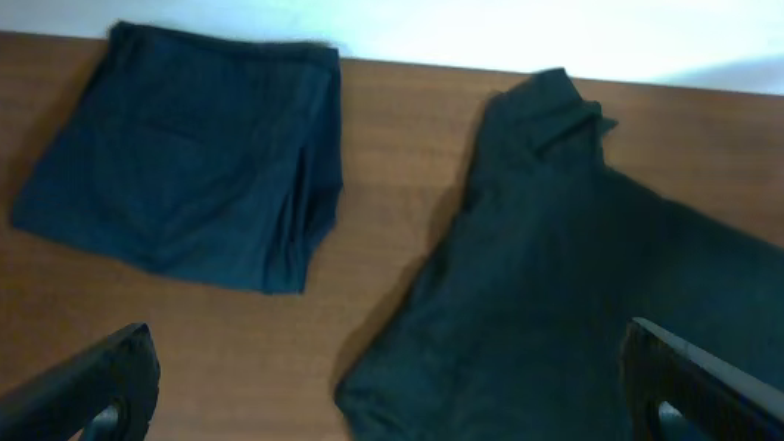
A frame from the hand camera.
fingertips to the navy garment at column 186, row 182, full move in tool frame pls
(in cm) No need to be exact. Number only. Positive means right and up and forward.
[-20, -13, 34]
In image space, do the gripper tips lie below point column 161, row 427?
no
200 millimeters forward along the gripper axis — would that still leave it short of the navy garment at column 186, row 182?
yes
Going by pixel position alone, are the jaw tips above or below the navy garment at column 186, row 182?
below
